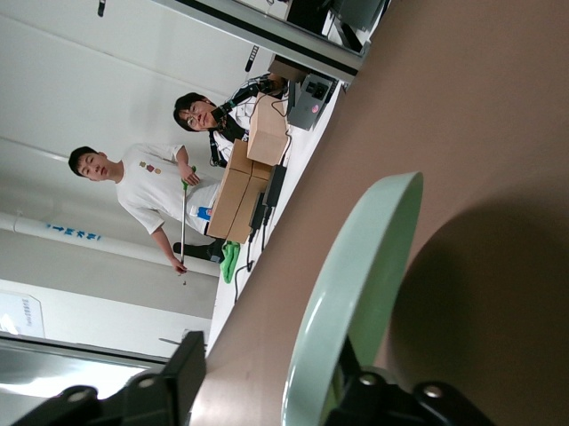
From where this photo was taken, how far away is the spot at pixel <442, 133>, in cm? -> 29.1 cm
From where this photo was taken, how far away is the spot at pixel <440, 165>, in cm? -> 28.1 cm
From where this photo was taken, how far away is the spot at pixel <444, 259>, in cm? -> 24.7 cm
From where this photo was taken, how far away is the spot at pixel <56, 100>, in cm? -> 211.7 cm
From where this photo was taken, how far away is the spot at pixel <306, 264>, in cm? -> 52.3 cm
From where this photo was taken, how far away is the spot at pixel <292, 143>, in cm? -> 90.2 cm
